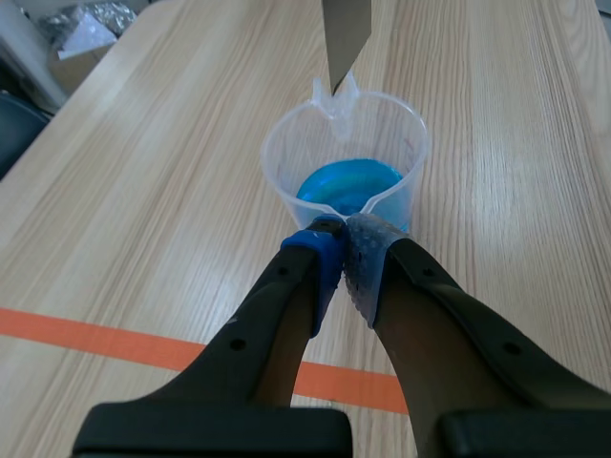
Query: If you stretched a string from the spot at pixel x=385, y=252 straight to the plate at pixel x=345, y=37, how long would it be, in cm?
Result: 12.0 cm
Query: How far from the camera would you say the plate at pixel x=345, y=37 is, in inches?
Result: 6.7 in
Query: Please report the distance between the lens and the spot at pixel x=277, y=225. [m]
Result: 0.298 m
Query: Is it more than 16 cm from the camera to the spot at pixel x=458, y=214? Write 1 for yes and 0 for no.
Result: 1
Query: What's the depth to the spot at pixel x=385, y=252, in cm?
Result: 9.8 cm
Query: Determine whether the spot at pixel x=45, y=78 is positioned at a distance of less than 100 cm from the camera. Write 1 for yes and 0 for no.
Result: 0
